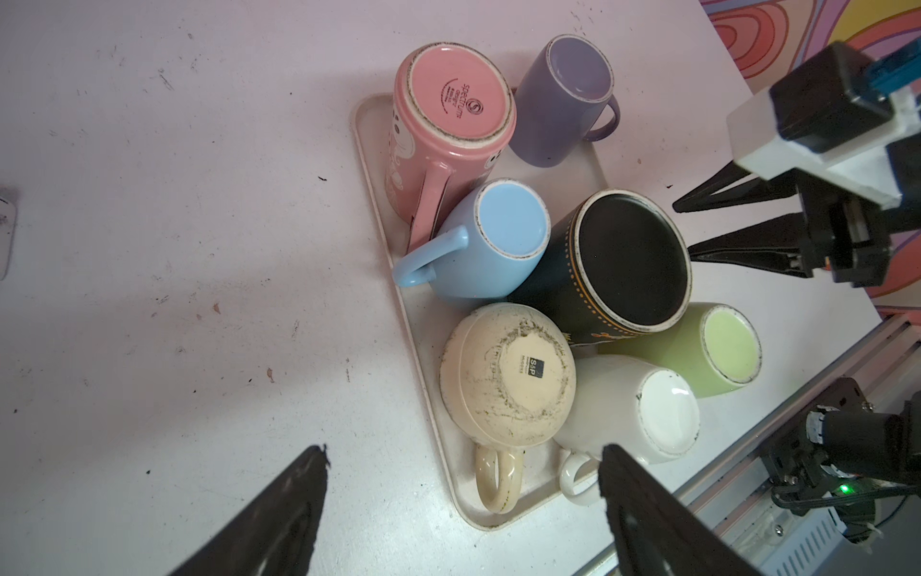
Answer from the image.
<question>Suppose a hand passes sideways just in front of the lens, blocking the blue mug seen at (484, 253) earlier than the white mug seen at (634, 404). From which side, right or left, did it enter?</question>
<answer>Left.</answer>
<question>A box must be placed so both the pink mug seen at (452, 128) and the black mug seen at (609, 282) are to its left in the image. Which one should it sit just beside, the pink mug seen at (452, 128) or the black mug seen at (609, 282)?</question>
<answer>The black mug.</answer>
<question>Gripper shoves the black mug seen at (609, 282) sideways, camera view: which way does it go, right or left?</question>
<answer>Right.</answer>
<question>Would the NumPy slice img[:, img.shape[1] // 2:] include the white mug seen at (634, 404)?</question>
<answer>Yes.</answer>
